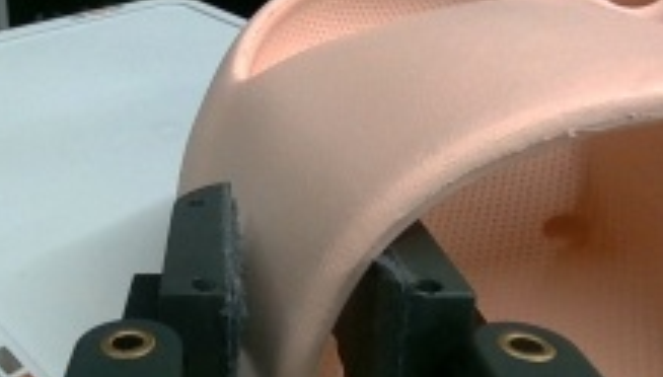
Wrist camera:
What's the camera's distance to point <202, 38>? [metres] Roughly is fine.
0.36 metres

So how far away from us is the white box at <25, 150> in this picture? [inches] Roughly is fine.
10 inches

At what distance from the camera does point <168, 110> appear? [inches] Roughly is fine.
11 inches

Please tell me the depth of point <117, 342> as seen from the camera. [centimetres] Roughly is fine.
7 centimetres

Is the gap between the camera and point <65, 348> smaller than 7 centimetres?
no

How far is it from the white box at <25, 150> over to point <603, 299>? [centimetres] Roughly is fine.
20 centimetres

